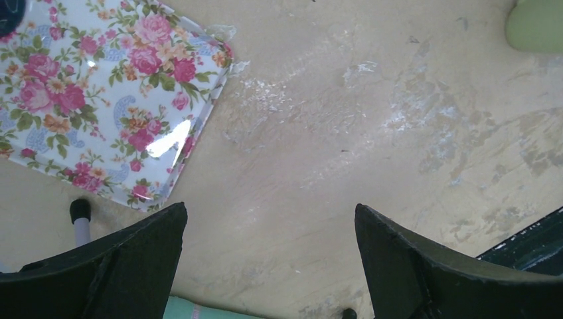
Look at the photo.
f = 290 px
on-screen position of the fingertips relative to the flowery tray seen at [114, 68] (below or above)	below
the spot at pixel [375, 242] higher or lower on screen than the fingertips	lower
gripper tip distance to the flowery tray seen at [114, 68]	26 centimetres
